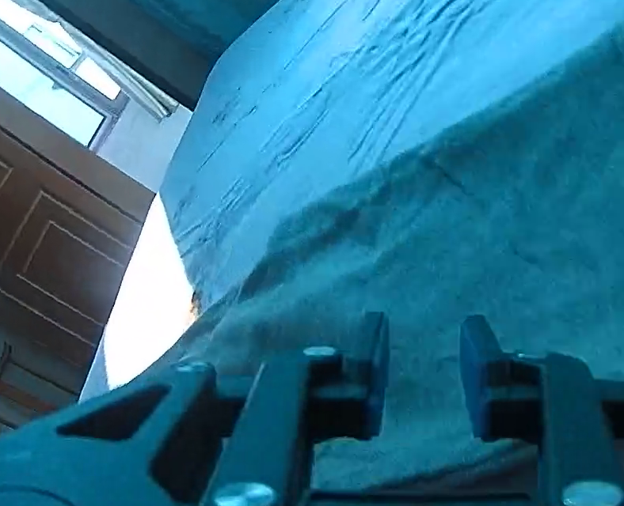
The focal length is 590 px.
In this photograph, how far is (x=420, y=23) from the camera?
47.0cm

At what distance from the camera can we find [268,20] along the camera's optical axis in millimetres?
1281

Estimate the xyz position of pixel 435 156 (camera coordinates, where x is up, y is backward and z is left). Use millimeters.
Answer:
(51, -304, -65)

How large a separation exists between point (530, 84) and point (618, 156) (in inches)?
2.91

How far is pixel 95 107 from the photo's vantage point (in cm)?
414.3

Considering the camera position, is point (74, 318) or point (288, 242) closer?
point (288, 242)

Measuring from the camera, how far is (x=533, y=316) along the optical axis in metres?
0.212

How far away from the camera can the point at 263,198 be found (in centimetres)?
59.5

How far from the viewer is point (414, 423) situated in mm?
213

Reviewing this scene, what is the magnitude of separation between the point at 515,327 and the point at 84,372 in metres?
2.283

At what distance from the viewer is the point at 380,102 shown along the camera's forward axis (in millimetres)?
455

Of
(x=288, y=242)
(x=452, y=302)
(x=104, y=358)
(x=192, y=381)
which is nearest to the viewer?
(x=192, y=381)

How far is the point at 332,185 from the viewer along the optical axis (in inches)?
17.63

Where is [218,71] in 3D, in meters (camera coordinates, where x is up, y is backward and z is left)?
(0.435, -1.387, 0.238)

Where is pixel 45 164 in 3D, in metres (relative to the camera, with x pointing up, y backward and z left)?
(0.366, -2.459, 1.219)

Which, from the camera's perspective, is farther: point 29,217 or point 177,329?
point 29,217

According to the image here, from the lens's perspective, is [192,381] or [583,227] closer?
[192,381]

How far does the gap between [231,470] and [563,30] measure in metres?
0.303

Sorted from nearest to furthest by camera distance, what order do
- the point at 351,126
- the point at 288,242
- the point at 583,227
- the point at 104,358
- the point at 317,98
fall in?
the point at 583,227
the point at 288,242
the point at 351,126
the point at 317,98
the point at 104,358

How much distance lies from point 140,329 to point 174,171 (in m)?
0.432

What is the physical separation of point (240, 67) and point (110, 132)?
10.904 feet

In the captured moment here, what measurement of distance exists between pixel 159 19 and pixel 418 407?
1.777 meters

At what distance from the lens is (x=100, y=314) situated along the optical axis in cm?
234.1
